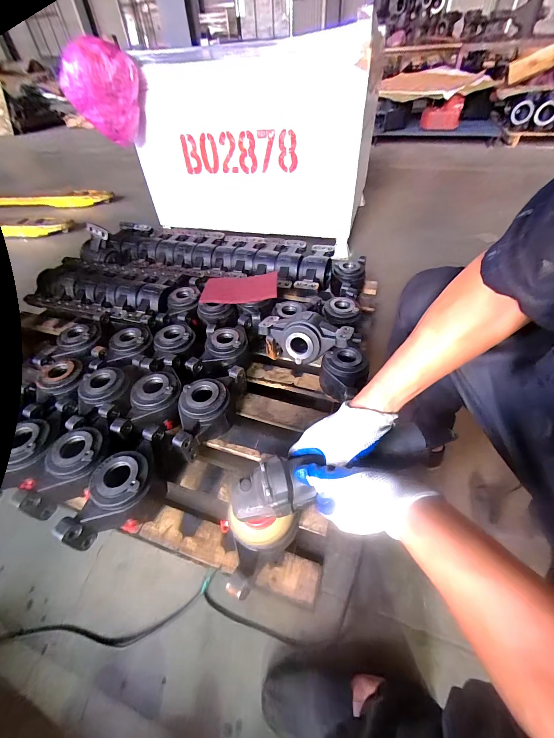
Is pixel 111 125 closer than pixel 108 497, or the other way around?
pixel 108 497

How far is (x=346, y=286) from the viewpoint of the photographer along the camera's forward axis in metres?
0.949

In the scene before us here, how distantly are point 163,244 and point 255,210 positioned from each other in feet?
2.058

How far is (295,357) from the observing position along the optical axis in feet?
2.447

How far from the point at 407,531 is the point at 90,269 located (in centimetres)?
123.2

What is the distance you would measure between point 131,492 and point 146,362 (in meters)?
0.335

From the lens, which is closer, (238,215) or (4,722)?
(4,722)

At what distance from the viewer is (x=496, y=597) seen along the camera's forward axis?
7.62 inches

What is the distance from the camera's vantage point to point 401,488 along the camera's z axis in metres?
0.286

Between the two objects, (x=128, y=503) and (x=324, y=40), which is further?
(x=324, y=40)

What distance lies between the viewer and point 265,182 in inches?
53.43

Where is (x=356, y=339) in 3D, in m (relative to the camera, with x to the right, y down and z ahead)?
(0.209, -0.076, 0.777)

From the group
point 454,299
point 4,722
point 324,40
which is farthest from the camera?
point 324,40

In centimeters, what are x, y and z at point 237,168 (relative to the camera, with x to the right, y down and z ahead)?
(-16.9, -86.1, 127.0)

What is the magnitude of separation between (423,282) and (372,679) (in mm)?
577

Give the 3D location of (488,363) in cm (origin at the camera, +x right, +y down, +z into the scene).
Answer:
(27.2, -0.7, 38.2)

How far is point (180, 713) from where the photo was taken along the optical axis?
1.528 feet

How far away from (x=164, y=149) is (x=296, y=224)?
758mm

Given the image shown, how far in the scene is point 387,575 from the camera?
58.1 cm

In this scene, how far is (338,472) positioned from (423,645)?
0.428 m

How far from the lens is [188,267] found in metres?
1.129

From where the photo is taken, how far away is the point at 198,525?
21.82 inches

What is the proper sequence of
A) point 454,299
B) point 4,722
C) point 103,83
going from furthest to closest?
point 103,83 → point 4,722 → point 454,299
